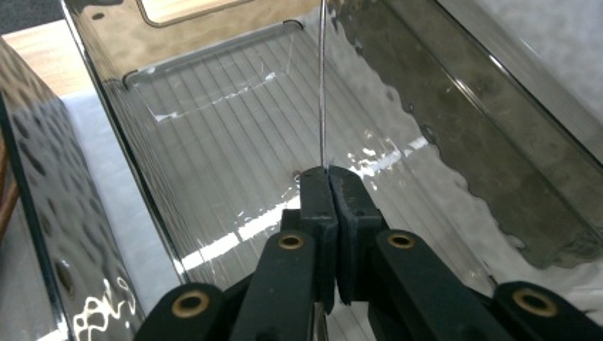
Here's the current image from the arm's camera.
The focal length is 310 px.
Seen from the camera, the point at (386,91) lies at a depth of 22.3 cm.
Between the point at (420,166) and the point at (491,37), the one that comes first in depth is the point at (420,166).
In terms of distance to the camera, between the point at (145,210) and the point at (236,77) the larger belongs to the point at (236,77).
